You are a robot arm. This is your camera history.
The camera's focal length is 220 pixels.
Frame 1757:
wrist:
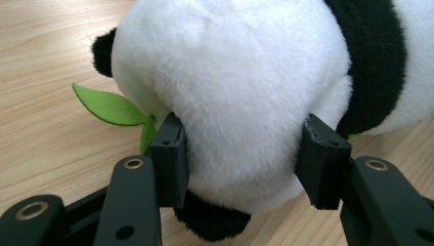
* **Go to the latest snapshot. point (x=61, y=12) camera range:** 22.1 centimetres.
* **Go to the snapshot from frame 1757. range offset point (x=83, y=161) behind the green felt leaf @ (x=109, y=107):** 3.4 centimetres.
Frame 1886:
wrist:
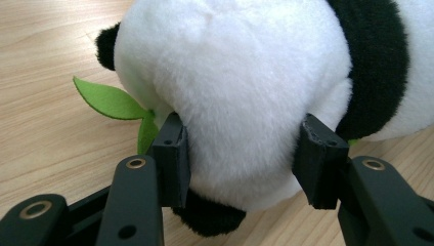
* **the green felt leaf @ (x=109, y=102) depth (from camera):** 11.3 centimetres.
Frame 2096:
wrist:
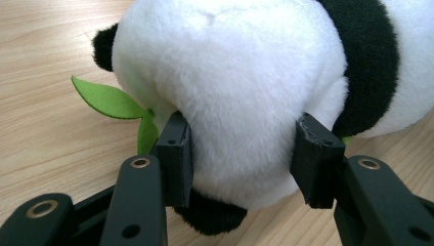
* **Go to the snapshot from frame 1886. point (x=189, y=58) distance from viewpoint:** 8.0 centimetres.
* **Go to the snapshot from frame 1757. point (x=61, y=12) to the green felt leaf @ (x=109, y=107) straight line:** 18.5 centimetres.
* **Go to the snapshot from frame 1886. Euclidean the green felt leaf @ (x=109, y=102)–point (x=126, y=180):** 6.4 centimetres.
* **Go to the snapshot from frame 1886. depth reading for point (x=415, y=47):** 9.6 centimetres.
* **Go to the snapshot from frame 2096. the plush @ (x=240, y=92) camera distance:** 7.9 centimetres.
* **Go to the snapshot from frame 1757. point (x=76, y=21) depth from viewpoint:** 21.7 centimetres.
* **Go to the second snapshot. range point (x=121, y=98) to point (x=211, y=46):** 6.3 centimetres.
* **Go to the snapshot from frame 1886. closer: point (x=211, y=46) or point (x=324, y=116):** Point (x=211, y=46).
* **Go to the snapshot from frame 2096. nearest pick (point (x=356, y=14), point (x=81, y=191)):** Point (x=356, y=14).
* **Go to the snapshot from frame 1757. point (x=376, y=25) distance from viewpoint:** 9.3 centimetres.
